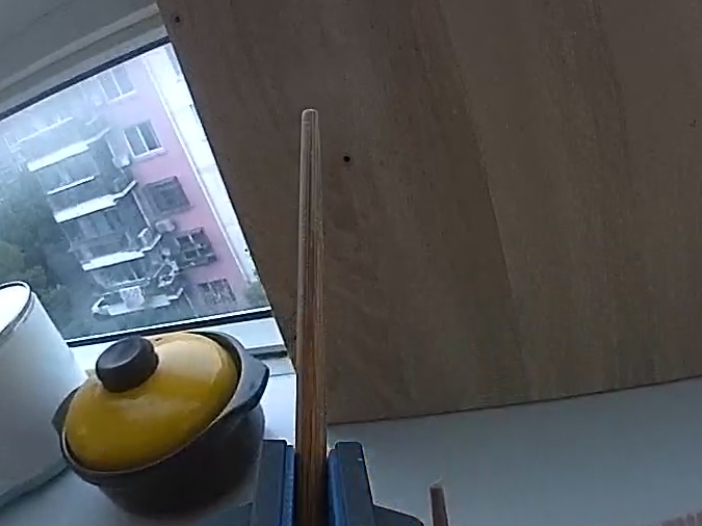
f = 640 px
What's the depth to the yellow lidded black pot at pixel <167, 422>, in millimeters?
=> ~447 mm.
